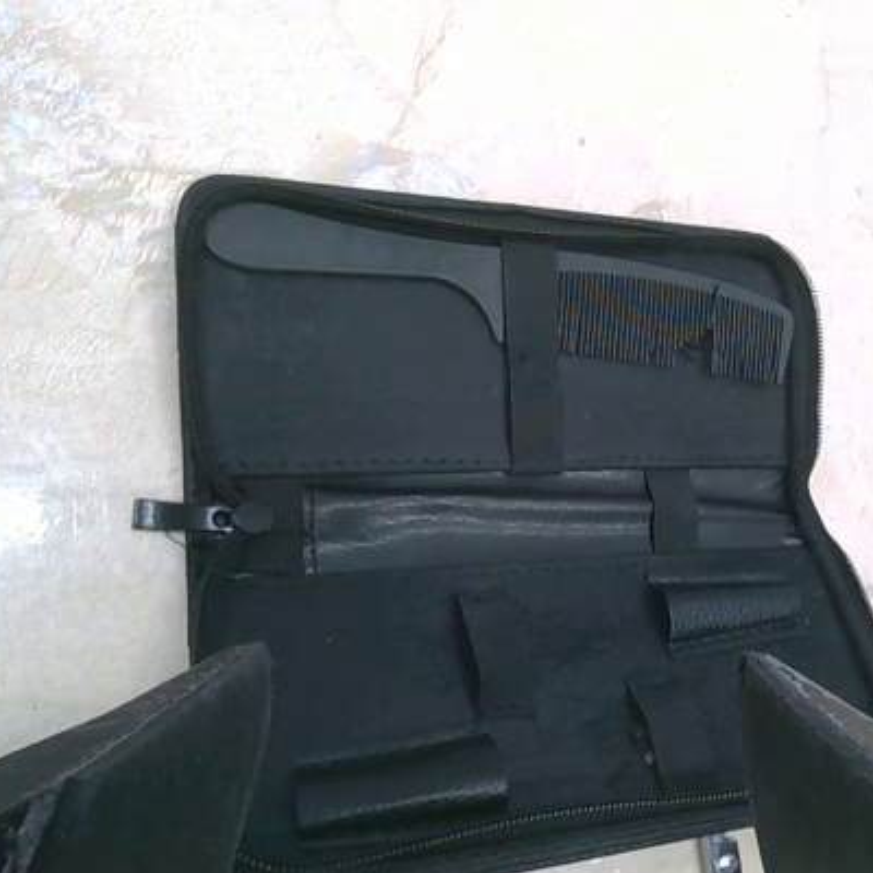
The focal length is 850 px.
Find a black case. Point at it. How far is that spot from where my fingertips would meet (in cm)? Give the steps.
Where the fingertips would meet: at (499, 671), depth ≈ 14.8 cm
Black case: at (500, 446), depth ≈ 27.8 cm
Ahead = object depth − fingertip depth = 27.8 − 14.8 = 13.0 cm
Right of the fingertips ≈ -0.7 cm
Down from the fingertips ≈ -5.2 cm
Distance = √(ahead² + right² + down²) = √(13.0² + (-0.7)² + (-5.2)²) = 14.0 cm
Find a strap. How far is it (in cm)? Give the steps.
Location: (529, 262)
Edges: (529, 242), (536, 471)
Size in the image = √((536 − 529)² + (471 − 242)²) = 229 px
True size ≈ 7.6 cm
Distance from the camera = focal length × true size ÷ size in the image = 850 × 7.6 ÷ 229 = 28.2 cm
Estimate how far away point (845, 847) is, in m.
0.094
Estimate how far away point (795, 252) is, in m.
0.339
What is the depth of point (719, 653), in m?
0.278
